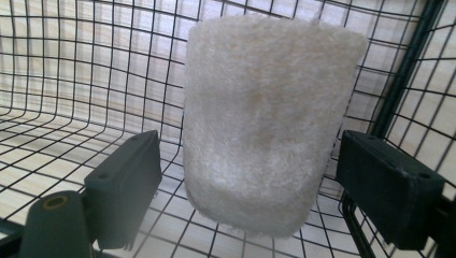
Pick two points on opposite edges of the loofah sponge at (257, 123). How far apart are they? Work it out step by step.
Actual span: about 5.3 cm
Edge pixels: (185, 110), (334, 137)
Span in pixels = sqrt((334 - 185)^2 + (137 - 110)^2) = 151 px
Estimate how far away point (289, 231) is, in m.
0.09
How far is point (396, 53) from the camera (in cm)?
11.4
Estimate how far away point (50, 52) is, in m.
0.15
